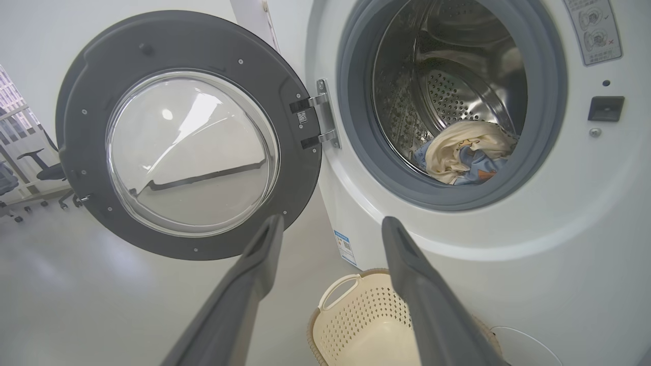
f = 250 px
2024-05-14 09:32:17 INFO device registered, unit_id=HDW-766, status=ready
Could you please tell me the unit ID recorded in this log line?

The unit ID recorded in the log line is HDW-766.

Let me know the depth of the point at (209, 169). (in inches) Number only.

17.9

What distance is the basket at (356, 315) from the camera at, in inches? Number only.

22.3

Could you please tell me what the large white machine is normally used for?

Washing clothes

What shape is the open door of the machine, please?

The open door is round.

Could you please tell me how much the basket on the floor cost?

I'm sorry, but the photo doesn't show what the basket cost, so I can't tell.

